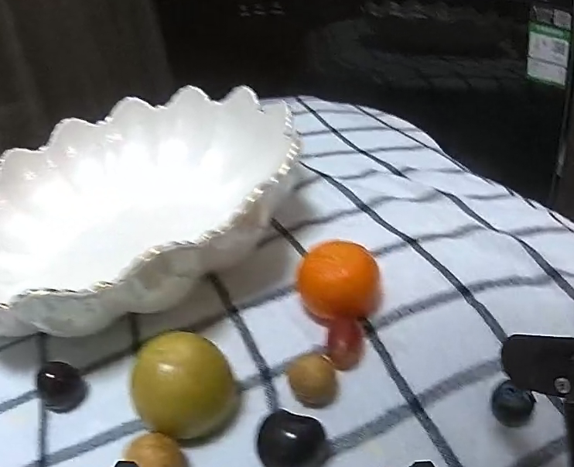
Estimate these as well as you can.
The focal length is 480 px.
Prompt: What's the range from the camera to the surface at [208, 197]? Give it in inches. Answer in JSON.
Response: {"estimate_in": 14.8}

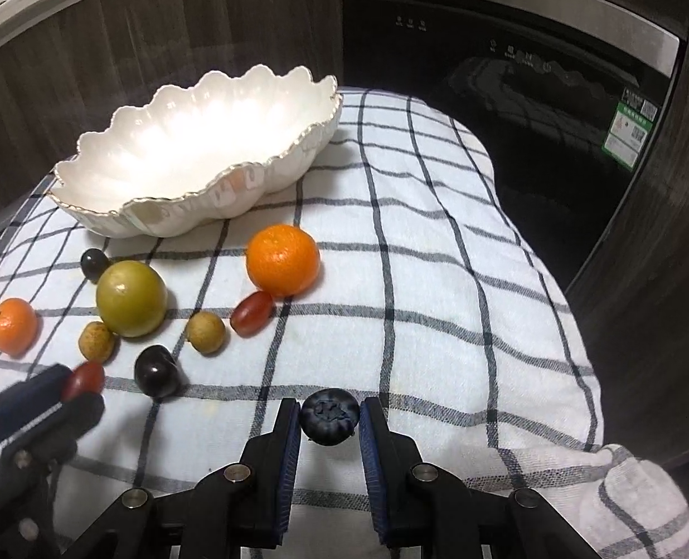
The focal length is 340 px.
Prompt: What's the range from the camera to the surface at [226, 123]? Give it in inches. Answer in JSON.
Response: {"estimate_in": 14.3}

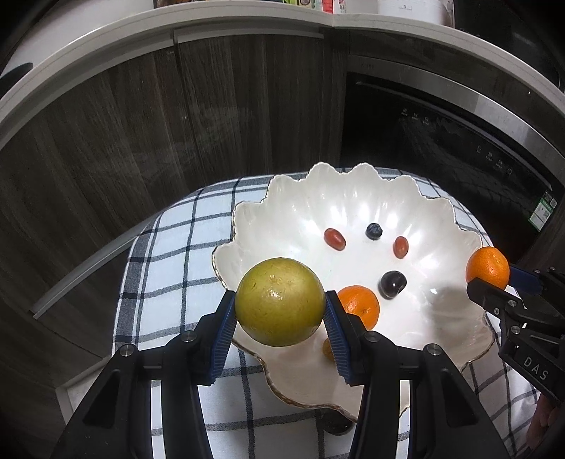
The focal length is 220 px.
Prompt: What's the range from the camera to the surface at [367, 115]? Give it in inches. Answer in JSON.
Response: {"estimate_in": 17.7}

